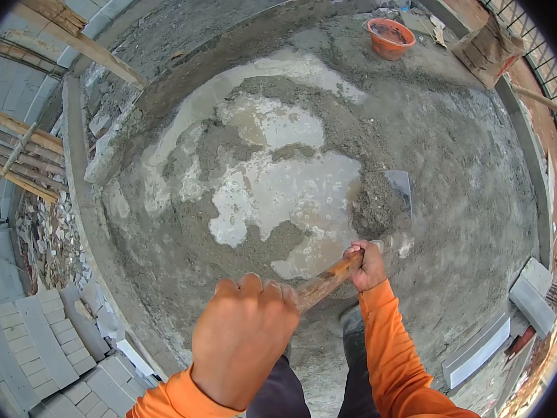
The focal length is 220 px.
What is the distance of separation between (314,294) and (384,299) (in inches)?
7.00

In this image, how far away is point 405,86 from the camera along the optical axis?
0.878 metres

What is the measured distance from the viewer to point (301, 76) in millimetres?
956

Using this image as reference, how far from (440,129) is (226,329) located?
4.345 ft

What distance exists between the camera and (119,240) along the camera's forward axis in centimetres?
106.4

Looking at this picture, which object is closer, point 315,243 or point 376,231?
point 376,231

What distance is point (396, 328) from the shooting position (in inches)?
11.84

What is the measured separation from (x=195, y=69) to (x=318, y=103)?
0.636 meters

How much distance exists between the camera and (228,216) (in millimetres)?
846

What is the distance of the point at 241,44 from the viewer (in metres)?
0.838

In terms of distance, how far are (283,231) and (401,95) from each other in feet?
3.119

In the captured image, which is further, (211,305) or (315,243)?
(315,243)

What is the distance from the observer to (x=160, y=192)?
104.2 cm

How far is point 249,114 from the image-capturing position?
0.825 metres

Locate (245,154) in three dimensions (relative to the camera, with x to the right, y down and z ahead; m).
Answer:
(-0.131, -0.219, 0.828)

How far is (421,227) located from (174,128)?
1.418 metres

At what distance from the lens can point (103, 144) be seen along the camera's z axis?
2.799 ft

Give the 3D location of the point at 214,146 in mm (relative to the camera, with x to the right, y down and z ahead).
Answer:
(-260, -260, 829)

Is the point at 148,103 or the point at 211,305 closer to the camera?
the point at 211,305

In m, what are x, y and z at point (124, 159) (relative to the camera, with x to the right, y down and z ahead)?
(-0.912, -0.304, 1.009)

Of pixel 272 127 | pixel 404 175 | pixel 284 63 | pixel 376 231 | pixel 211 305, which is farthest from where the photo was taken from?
pixel 284 63

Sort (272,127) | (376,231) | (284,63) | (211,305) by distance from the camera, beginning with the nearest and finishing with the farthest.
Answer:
(211,305)
(376,231)
(272,127)
(284,63)

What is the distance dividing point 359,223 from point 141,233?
115.0 cm
